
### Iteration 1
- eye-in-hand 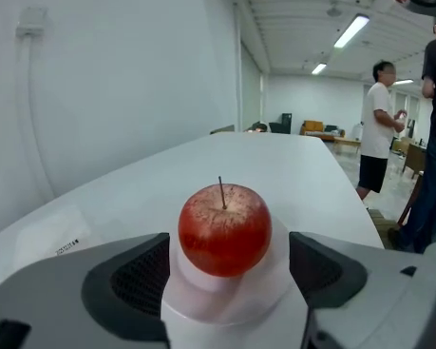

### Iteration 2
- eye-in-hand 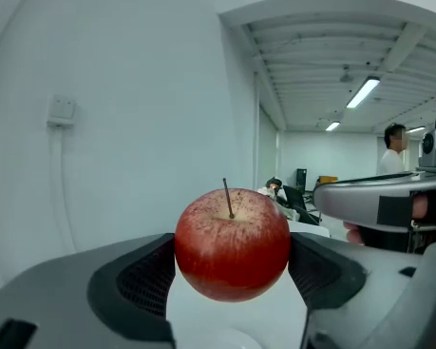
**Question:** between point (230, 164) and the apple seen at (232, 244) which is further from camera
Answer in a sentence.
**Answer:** Seen from the camera, of point (230, 164) and the apple seen at (232, 244) the further one is point (230, 164).

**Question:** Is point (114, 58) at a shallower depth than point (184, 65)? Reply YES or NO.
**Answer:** YES.

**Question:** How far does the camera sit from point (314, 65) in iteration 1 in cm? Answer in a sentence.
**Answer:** From where the picture was taken, point (314, 65) in iteration 1 is about 332.2 cm away.

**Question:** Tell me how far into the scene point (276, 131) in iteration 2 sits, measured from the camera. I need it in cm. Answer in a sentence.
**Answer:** Relative to the camera, point (276, 131) in iteration 2 sits at a depth of 483.9 cm.

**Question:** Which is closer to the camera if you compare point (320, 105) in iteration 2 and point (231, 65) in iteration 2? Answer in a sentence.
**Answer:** In the comparison between point (320, 105) in iteration 2 and point (231, 65) in iteration 2, the closer to the camera is point (231, 65) in iteration 2.

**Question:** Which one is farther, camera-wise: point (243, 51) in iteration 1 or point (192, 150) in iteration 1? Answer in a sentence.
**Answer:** Between point (243, 51) in iteration 1 and point (192, 150) in iteration 1, the object deeper in the scene is point (243, 51) in iteration 1.

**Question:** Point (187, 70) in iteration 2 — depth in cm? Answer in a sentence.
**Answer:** Point (187, 70) in iteration 2 has a depth from the camera of 70.8 cm.

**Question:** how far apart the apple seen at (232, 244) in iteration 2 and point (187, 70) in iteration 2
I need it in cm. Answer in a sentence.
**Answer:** As the crow flies, the apple seen at (232, 244) in iteration 2 to point (187, 70) in iteration 2 is 92.1 cm.

